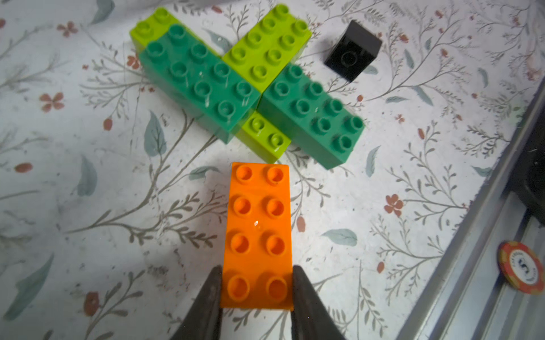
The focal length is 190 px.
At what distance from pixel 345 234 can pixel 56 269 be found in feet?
0.583

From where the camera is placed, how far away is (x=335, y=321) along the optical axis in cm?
12.6

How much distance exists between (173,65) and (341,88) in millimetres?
142

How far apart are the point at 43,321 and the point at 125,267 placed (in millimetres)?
41

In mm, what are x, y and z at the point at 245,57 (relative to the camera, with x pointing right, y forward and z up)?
(-8, 111, 60)

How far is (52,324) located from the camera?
0.097 m

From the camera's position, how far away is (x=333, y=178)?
15.0cm

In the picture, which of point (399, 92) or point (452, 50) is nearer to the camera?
point (399, 92)

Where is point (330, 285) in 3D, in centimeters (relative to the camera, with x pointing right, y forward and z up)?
(4.9, 13.0, -7.5)

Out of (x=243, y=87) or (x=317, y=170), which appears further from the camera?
(x=317, y=170)

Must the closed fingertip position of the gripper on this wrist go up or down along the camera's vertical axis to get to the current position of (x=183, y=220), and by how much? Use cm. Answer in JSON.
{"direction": "up", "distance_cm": 2.0}

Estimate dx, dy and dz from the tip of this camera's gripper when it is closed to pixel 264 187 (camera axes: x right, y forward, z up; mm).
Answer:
(2, -3, 41)

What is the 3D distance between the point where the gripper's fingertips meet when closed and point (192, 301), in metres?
0.049

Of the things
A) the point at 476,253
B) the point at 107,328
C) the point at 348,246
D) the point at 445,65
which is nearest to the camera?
the point at 107,328

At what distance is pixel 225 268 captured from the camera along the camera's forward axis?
0.083 m

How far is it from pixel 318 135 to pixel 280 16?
7.7 cm

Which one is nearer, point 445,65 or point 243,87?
point 243,87

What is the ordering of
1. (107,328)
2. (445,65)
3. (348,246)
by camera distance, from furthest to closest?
1. (445,65)
2. (348,246)
3. (107,328)

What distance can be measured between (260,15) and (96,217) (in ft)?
0.628

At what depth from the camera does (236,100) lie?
10.7 cm

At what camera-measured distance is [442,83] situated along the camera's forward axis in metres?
0.205

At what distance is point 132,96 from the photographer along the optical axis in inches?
5.19

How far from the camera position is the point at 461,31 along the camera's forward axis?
0.233 meters

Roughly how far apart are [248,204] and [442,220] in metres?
0.180

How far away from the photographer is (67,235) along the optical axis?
10.7 cm

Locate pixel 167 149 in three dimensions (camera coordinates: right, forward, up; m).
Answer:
(-0.062, 0.129, 0.012)

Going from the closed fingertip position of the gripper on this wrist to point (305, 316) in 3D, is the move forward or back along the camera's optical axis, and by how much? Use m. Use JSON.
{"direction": "back", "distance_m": 0.030}
